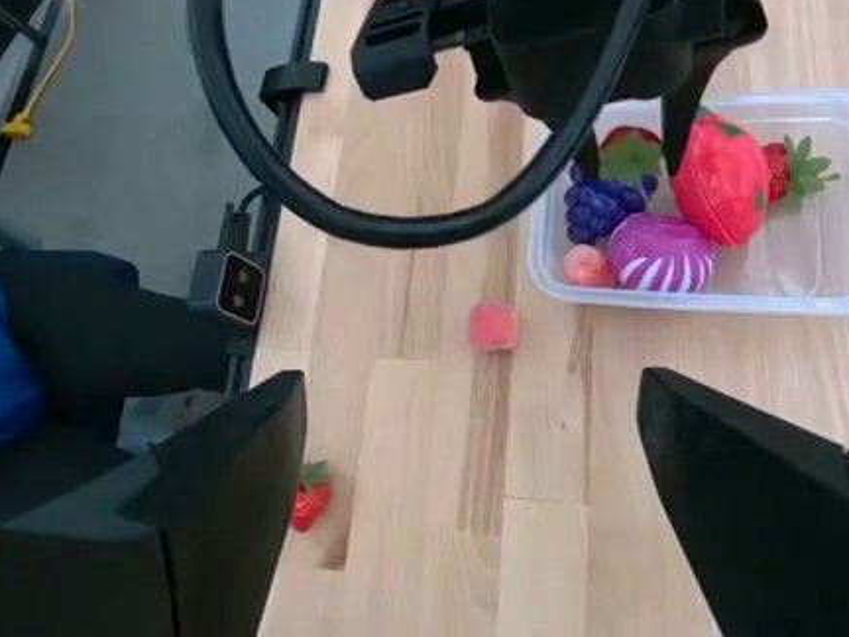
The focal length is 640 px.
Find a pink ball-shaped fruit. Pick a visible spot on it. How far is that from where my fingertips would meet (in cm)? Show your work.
Where the fingertips would meet: at (470, 394), depth ~ 10.9 cm
Pink ball-shaped fruit: at (663, 260), depth ~ 33.0 cm
Forward = object depth - fingertip depth = 33.0 - 10.9 = 22.1 cm
Right of the fingertips ~ 12.2 cm
Down from the fingertips ~ -3.2 cm
Straight-line distance = sqrt(forward**2 + right**2 + down**2) = sqrt(22.1**2 + 12.2**2 + (-3.2)**2) = 25.4 cm
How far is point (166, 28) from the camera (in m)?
1.931
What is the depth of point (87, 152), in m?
1.861
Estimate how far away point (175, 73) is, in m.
1.844
